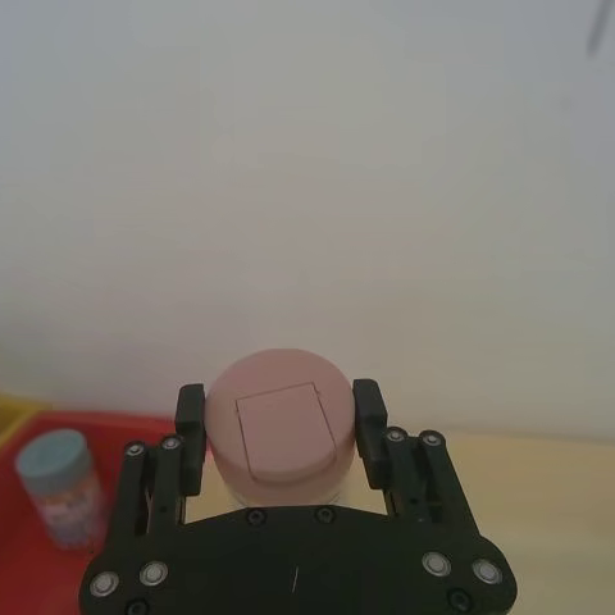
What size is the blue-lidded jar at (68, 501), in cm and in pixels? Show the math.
Physical size ≈ 9.2 cm
Endpoints: (43, 435), (86, 547)
Size in the image = √((86 − 43)² + (547 − 435)²) = 120 px
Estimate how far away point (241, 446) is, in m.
0.15
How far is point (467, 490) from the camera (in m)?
0.34
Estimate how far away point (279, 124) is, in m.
0.29
